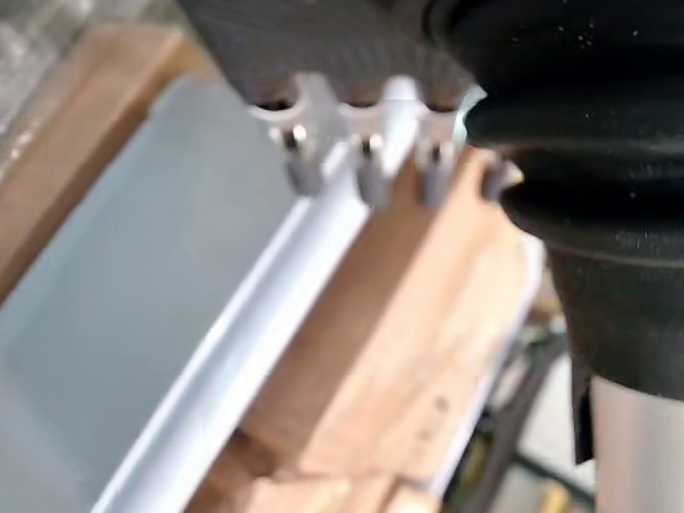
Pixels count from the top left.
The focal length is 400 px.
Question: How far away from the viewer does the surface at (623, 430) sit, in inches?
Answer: 2.9

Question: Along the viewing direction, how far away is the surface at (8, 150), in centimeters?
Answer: 41.6

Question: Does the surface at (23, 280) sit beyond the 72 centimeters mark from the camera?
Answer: No.

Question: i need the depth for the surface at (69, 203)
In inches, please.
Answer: 13.4

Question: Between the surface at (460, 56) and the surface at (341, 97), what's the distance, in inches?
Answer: 1.7

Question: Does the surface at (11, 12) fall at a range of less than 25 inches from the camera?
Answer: Yes.

